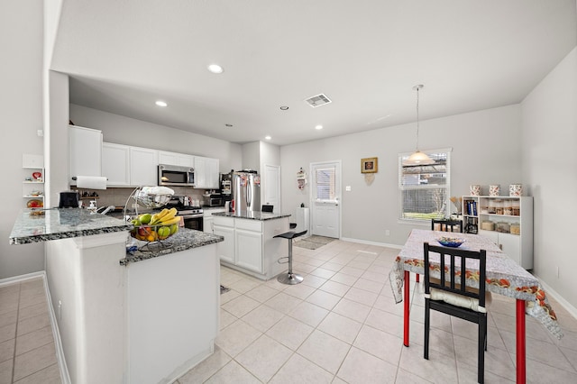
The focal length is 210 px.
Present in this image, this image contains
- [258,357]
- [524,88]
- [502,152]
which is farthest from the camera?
[502,152]

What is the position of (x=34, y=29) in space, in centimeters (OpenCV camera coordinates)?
(-374, -240, 310)

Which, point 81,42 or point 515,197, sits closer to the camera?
point 81,42

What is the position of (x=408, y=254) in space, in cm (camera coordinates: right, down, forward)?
(108, 56, 190)

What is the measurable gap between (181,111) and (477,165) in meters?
5.51

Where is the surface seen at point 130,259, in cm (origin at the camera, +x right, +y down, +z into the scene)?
(-95, 40, 126)

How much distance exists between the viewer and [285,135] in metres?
5.46

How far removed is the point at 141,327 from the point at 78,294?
1.39 ft

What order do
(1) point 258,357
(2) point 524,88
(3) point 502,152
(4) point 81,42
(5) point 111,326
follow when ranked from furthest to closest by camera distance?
1. (3) point 502,152
2. (2) point 524,88
3. (4) point 81,42
4. (1) point 258,357
5. (5) point 111,326

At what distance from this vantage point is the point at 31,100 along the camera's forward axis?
10.4 feet

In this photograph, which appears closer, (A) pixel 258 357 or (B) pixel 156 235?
(B) pixel 156 235

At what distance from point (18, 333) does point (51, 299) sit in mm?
420

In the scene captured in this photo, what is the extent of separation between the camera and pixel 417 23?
6.00 ft

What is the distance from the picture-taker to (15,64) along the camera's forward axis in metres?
3.08

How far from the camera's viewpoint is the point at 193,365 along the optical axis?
5.36 ft

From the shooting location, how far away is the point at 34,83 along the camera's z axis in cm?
320

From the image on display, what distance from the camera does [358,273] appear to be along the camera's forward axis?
338cm

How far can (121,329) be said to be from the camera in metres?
1.25

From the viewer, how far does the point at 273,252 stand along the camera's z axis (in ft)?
10.6

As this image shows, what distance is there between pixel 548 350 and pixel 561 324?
2.14ft

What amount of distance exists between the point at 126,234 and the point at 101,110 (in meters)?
3.85

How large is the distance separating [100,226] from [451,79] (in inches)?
154

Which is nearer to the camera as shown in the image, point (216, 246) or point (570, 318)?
point (216, 246)
